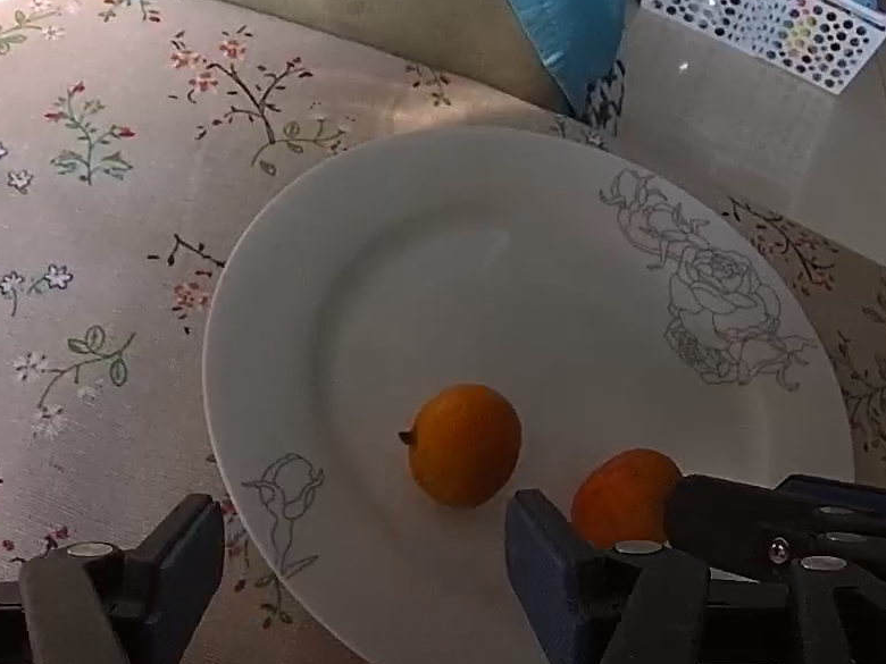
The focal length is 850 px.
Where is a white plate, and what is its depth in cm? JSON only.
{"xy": [540, 268], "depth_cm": 27.9}
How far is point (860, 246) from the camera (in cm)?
90.6
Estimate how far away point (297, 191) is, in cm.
26.6
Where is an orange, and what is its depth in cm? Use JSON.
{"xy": [465, 437], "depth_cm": 21.3}
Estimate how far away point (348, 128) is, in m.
0.308
